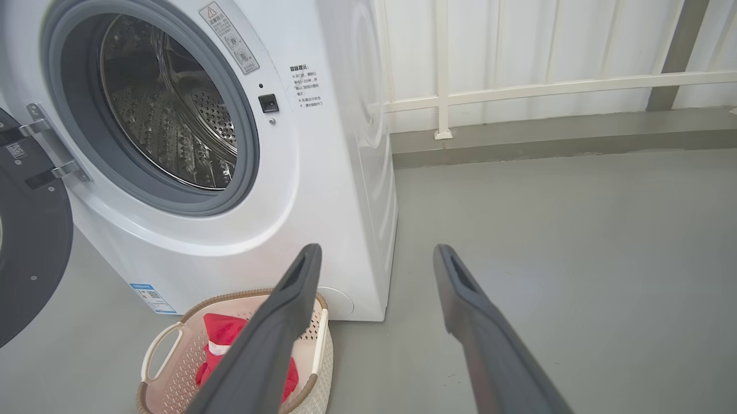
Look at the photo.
1. camera to point <433, 221> distance pls
828 mm, roughly.
2. Tell me the distance from the viewpoint to point <626, 321>.
Roughly 475 mm from the viewpoint.
3. How far away does point <110, 372> sit from the point where this was shot?
Maybe 579 mm.
4. How far does the camera sit from point <621, 65>?
947 mm.
5. What is the distance between the camera and point <338, 48>?
Depth: 326 mm.
6. What is the direct line distance between point <626, 321> and point <338, 48>?
641 mm or so.
7. Need depth of point <83, 334> from the camera.
Roughly 686 mm.
8. I'd like the distance from the camera to point <550, 348>.
Maybe 462 mm.
